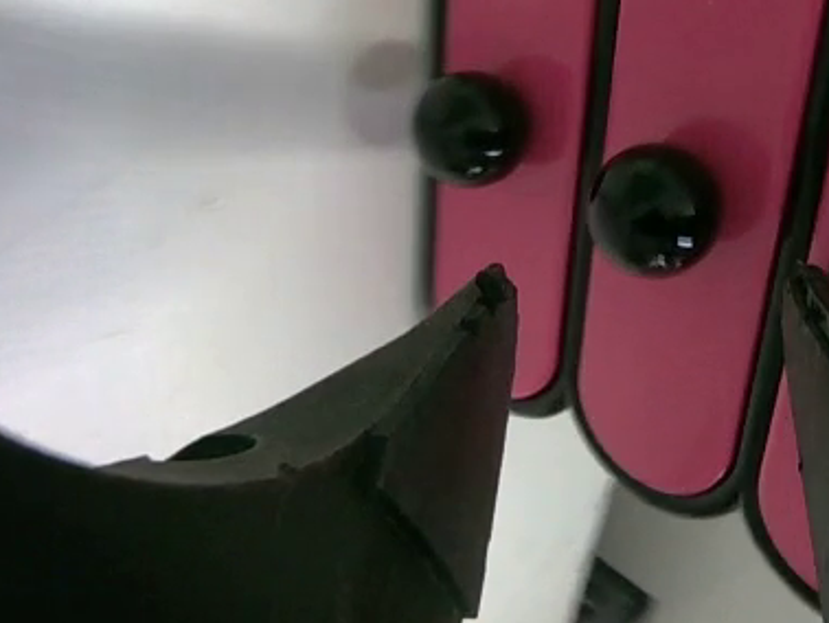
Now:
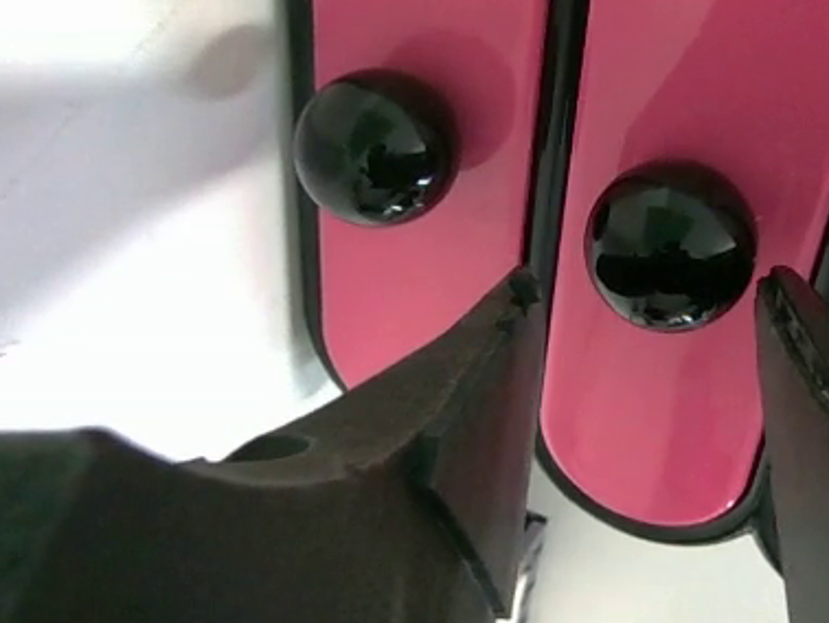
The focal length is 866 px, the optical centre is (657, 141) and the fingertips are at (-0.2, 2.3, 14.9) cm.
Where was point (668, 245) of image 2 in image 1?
[648, 207]
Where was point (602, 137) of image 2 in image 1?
[623, 129]
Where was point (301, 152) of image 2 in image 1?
[414, 127]
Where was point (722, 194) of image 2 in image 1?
[690, 168]
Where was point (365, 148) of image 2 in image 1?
[458, 124]
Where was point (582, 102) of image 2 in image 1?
[611, 102]
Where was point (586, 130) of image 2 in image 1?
[613, 125]
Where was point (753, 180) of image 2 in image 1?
[725, 166]
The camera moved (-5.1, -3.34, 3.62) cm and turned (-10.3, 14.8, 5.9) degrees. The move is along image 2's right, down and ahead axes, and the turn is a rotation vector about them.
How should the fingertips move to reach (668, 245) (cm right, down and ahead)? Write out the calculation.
Match in image 1: (648, 207)
Lens distortion: small
Corrected for the turn = (648, 207) rotated by (10.3, -14.8, -5.9) degrees = (417, 62)
Shift in x = 417 - 668 = -251 px
Pixels from centre = 417 - 657 = -240 px
Depth = (focal length × move right - pixels from centre × move ahead) / shift = (866 × (-5.1) - (-240) × 3.62) / (-251) = (-4416.6 - (-868.8)) / (-251) = -3547.8 / (-251) = 14.1 cm
Right of the camera = (x - centre x) × depth / focal length = (668 - 657) × 14.1 / 866 = 0.2 cm
Down from the camera = (y - centre y) × depth / focal length = (245 - 141) × 14.1 / 866 = 1.7 cm
Offset = (right, down, depth) - fingertips = (0.2, 1.7, 14.1) - (-0.2, 2.3, 14.9) = (0.4, -0.6, -0.8) cm
Would the fingertips close on that exact spot? yes
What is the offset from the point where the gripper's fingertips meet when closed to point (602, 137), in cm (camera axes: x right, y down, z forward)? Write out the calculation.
Match in image 1: (623, 129)
Lens distortion: small
Corrected for the turn = (623, 129) rotated by (10.3, -14.8, -5.9) degrees = (379, -18)
Shift in x = 379 - 602 = -223 px
Pixels from centre = 379 - 657 = -278 px
Depth = (focal length × move right - pixels from centre × move ahead) / shift = (866 × (-5.1) - (-278) × 3.62) / (-223) = (-4416.6 - (-1006.36)) / (-223) = -3410.24 / (-223) = 15.3 cm
Right of the camera = (x - centre x) × depth / focal length = (602 - 657) × 15.3 / 866 = -1.0 cm
Down from the camera = (y - centre y) × depth / focal length = (137 - 141) × 15.3 / 866 = -0.1 cm
Offset = (right, down, depth) - fingertips = (-1.0, -0.1, 15.3) - (-0.2, 2.3, 14.9) = (-0.8, -2.4, 0.4) cm
Would the fingertips close on that exact spot? no
